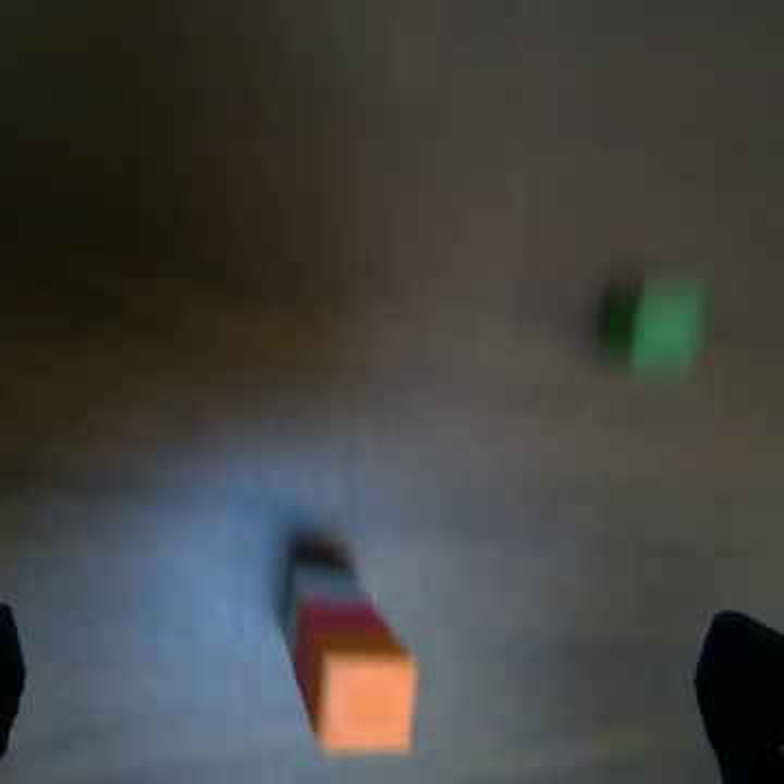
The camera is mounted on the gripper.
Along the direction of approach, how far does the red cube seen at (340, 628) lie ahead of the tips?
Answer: Roughly 10 cm
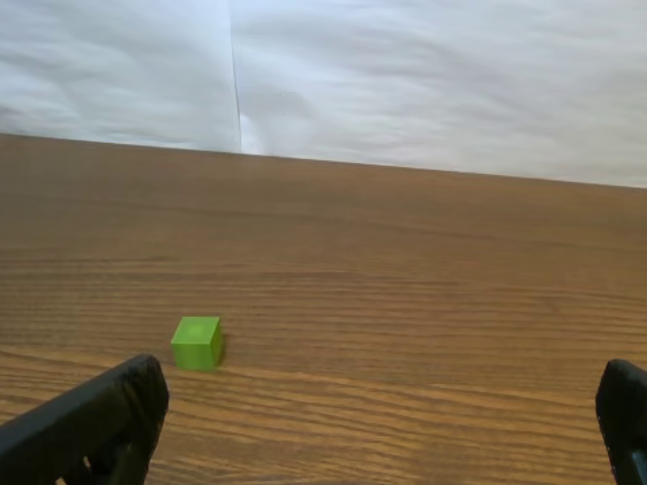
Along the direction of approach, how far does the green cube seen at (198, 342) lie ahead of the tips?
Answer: Roughly 16 cm
